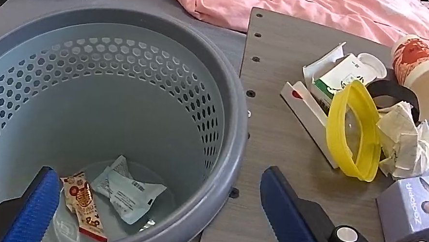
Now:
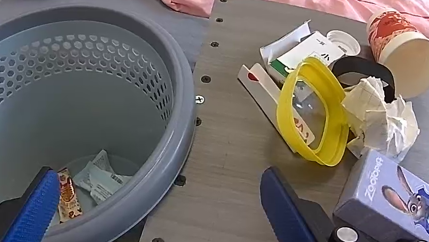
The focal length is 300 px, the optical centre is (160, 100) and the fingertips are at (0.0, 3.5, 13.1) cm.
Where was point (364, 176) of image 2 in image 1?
[404, 195]
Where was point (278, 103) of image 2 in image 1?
[326, 122]
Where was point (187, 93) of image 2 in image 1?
[241, 107]
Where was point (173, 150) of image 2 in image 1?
[234, 162]
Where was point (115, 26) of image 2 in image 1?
[156, 32]
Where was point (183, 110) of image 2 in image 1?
[239, 124]
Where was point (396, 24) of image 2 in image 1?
[420, 51]
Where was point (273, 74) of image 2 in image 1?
[315, 93]
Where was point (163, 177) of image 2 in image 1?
[226, 189]
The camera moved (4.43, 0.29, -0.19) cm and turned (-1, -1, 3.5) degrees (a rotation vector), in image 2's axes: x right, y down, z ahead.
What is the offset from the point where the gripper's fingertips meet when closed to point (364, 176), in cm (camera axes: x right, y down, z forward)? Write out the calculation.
Same point in image 1: (404, 195)
Lens distortion: too large to triangulate
Depth by eye ≈ 15.3 cm
Right of the camera ≈ 12.9 cm
Down from the camera ≈ 4.8 cm
Offset = (right, down, depth) - fingertips = (12.9, 4.8, 15.3) - (0.0, 3.5, 13.1) = (12.9, 1.3, 2.2) cm
Between the fingers? no
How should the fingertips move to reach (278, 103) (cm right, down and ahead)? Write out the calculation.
Same point in image 1: (326, 122)
Lens distortion: too large to triangulate
Depth by eye ≈ 19.0 cm
Right of the camera ≈ 8.0 cm
Down from the camera ≈ 0.2 cm
Offset = (right, down, depth) - fingertips = (8.0, 0.2, 19.0) - (0.0, 3.5, 13.1) = (8.0, -3.3, 5.9) cm
Between the fingers? no
